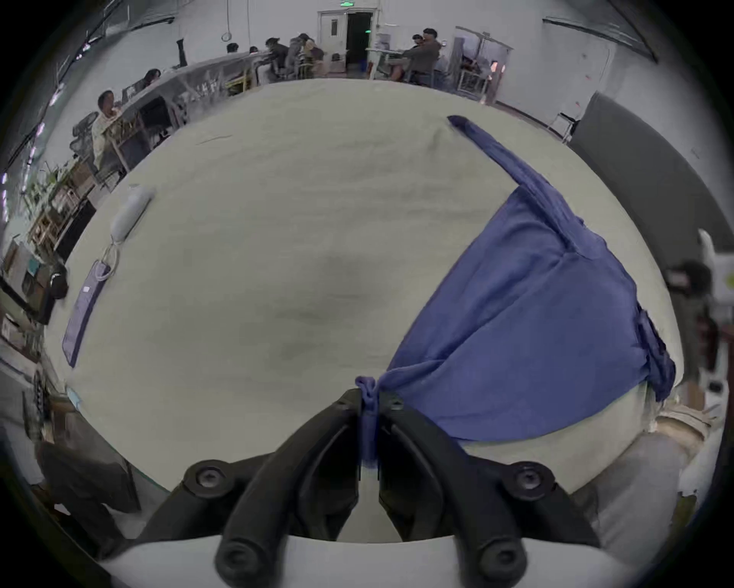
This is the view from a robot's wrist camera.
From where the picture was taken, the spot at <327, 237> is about 19.5 cm away.
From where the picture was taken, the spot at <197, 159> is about 28.0 cm away.
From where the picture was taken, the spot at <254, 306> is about 15.8 cm away.
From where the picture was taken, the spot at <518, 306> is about 17.7 cm away.
